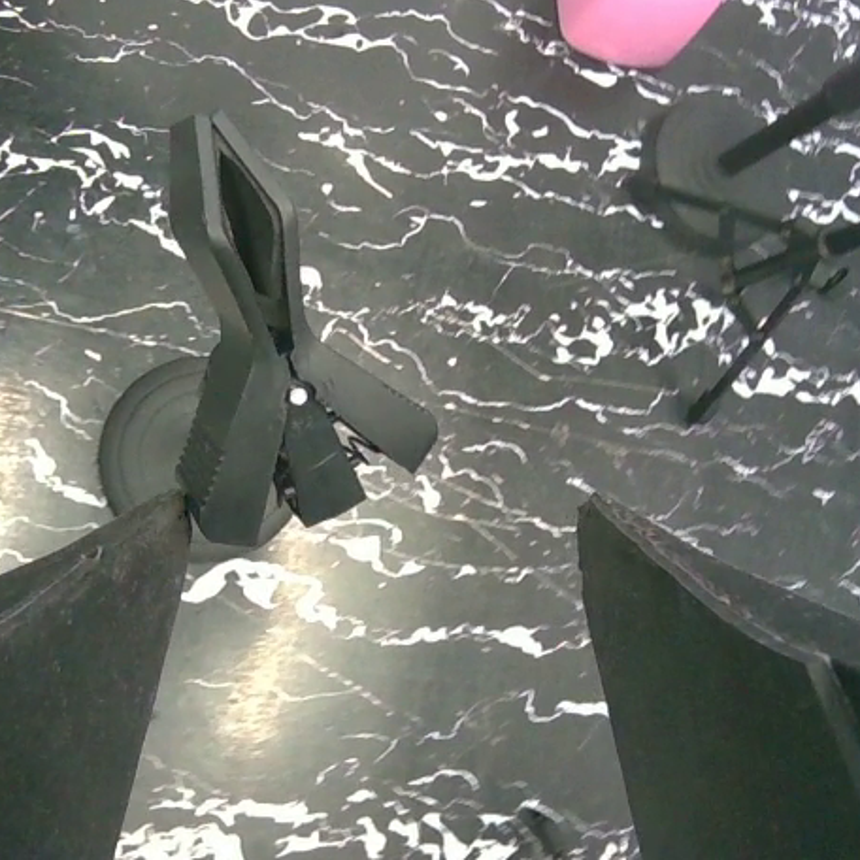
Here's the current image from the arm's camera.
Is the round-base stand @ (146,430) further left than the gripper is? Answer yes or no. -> yes
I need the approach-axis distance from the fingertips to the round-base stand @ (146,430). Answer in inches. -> 6.6
